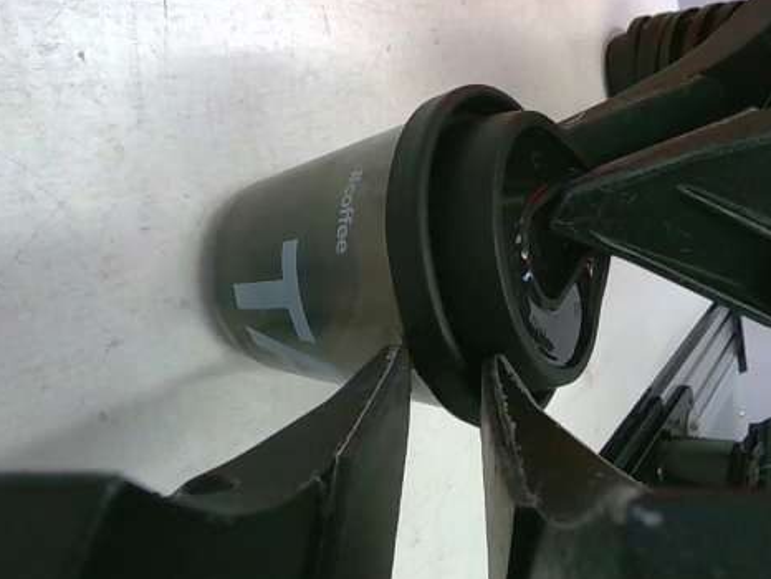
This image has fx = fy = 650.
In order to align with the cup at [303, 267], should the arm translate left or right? With the gripper as reference, the cup at [303, 267] sits to the left.
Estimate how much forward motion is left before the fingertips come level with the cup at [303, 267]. Moving straight along its axis, the tool tip reaches the level of the cup at [303, 267] after 27mm.
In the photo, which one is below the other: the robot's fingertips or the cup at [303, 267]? The robot's fingertips appear below the cup at [303, 267] in the photo.
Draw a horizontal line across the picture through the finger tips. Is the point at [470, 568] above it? No.
